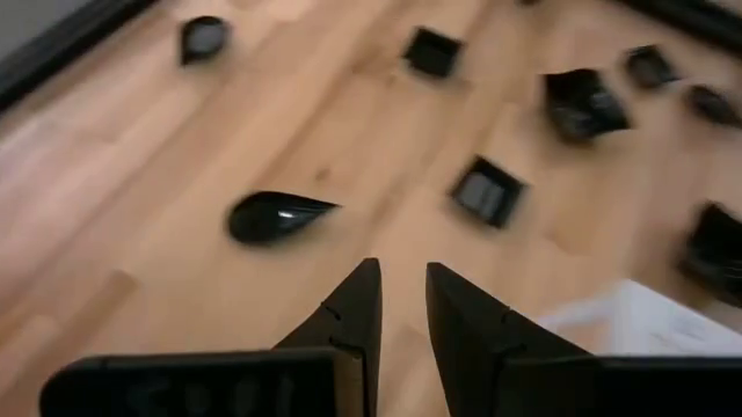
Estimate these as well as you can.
1. left/right distance from the fingertips to the teardrop plate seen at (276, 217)
Answer in a sentence.
My estimate is 93 mm to the left.
2. How far ahead, along the approach direction, is the teardrop plate from the gripper fingers? Tell me briefly.
198 mm in the pointing direction.
